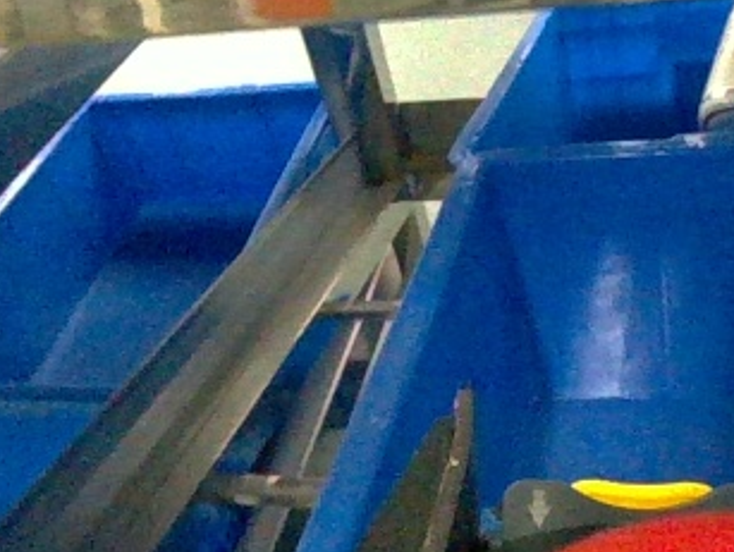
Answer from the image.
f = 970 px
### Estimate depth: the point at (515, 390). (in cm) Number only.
53

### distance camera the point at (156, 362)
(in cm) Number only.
67

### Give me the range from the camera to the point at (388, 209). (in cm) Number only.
104

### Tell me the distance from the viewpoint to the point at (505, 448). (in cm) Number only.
51

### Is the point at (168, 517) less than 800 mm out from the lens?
Yes

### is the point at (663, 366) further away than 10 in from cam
Yes

